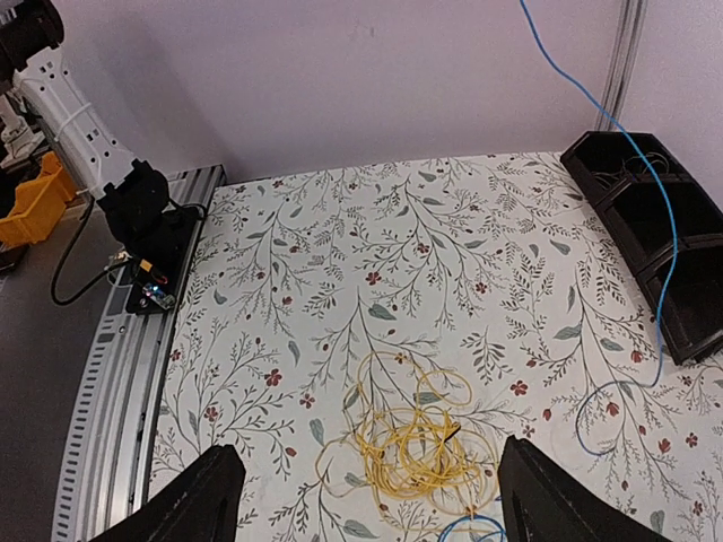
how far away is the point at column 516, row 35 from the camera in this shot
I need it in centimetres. 49.4 cm
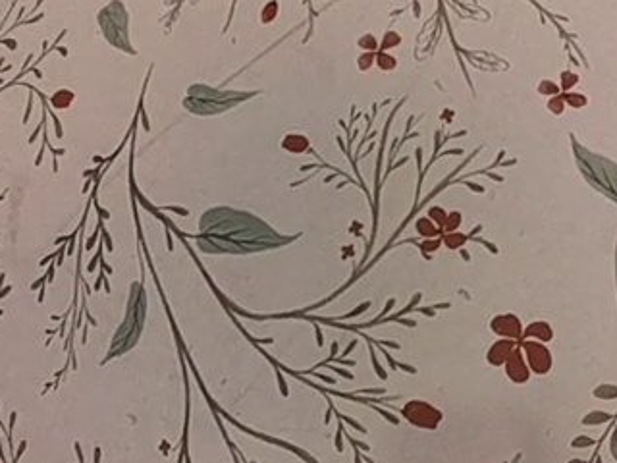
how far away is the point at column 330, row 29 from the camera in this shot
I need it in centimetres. 19.5 cm
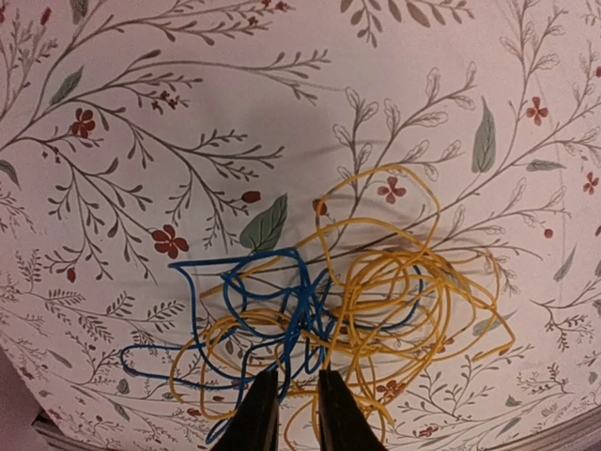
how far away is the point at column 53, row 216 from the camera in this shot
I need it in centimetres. 14.9 cm
